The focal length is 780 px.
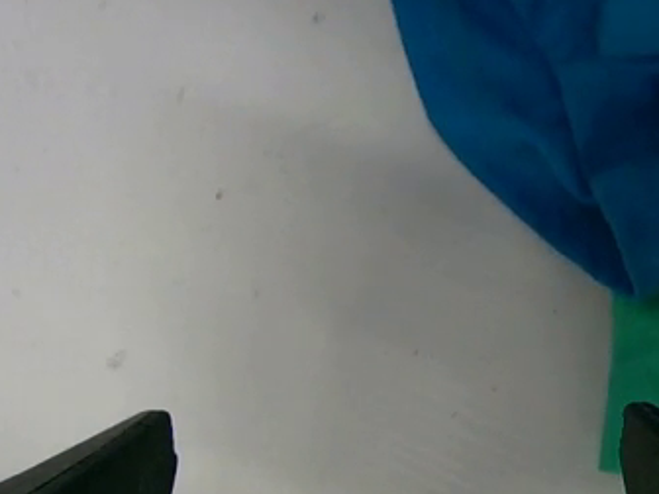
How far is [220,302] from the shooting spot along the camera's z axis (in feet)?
0.796

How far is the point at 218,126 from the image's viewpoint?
256 millimetres

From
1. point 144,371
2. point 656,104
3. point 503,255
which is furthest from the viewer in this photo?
point 144,371

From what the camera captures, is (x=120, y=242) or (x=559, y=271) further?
(x=120, y=242)

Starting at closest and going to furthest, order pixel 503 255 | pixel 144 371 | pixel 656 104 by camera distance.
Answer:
pixel 656 104
pixel 503 255
pixel 144 371

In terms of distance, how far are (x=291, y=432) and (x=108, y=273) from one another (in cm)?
7.9

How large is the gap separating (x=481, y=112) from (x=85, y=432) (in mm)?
155

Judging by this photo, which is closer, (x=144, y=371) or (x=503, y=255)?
(x=503, y=255)

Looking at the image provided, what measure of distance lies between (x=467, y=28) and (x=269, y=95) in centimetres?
6.5

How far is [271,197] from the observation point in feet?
0.806

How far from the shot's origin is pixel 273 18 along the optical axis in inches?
10.20

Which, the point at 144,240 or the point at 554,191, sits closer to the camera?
the point at 554,191

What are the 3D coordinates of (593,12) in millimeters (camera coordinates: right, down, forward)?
(71, -63, 209)

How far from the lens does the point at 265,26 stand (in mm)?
259

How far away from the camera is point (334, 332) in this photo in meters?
0.230

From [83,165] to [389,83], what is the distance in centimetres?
10.4

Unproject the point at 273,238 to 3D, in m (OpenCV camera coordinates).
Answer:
(-0.017, -0.002, 0.242)

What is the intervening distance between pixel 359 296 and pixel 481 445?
5.6 centimetres

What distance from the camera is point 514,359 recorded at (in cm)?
21.4

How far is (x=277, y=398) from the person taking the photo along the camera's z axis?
231mm

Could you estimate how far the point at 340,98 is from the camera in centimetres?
24.6

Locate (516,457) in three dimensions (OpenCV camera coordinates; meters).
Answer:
(0.052, 0.059, 0.208)

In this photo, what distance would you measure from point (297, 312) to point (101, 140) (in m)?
0.090
